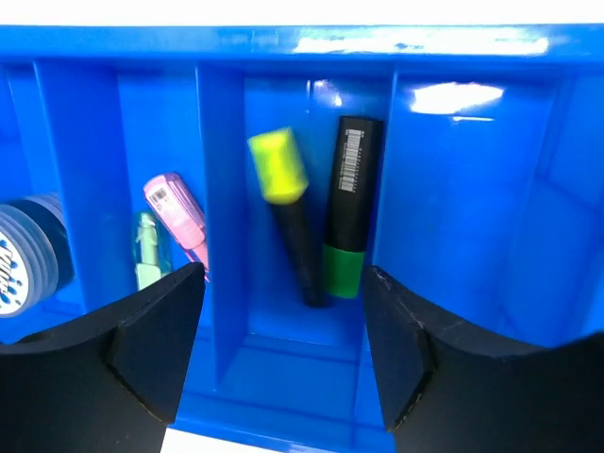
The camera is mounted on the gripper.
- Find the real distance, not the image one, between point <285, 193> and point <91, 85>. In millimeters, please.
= 126
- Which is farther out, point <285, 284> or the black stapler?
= No black stapler in this image
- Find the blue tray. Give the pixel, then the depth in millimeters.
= <283, 42>, 126 mm
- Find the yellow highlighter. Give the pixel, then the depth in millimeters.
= <288, 222>, 209 mm
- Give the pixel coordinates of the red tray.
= Red tray not visible
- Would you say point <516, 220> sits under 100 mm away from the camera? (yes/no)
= No
